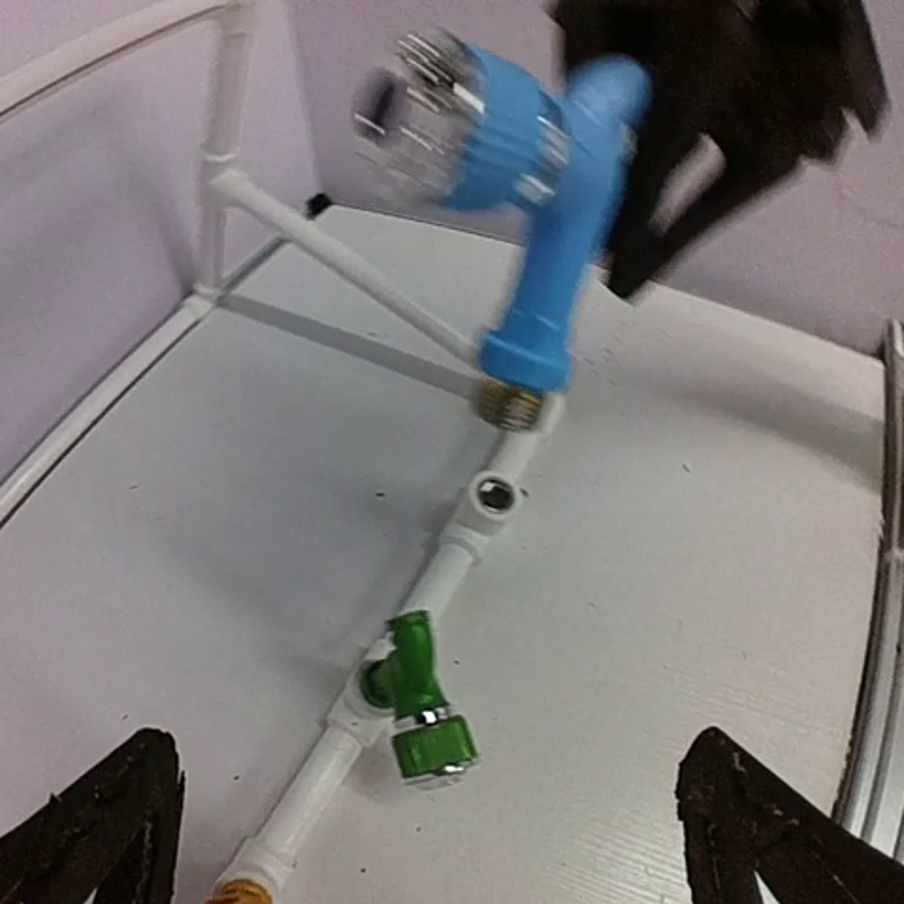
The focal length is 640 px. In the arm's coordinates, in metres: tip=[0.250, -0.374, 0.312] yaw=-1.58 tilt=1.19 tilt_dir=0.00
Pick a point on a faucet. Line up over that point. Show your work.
Faucet: pixel (462, 130)
Where the gripper would land: (453, 881)
Error right in the picture ≈ 0.006 m
Error up in the picture ≈ 0.094 m
Picture right, in the arm's axes = (cos(yaw), sin(yaw)) = (cos(-1.58), sin(-1.58)) = (-0.009, -1.000)
Picture up, in the arm's axes = (-sin(yaw), cos(yaw)) = (1.000, -0.009)
Move = error right · picture right + error up · picture up = 0.006 · (-0.009, -1.000) + 0.094 · (1.000, -0.009) = (0.094, -0.007) m
Target = tip + move = (0.250, -0.374) + (0.094, -0.007) = (0.344, -0.381) m
Length of the move = √(0.094² + (-0.007)²) = 0.094 m
Lined up before the move (within 0.02 m)? 0.094 ≥ 0.02, so no
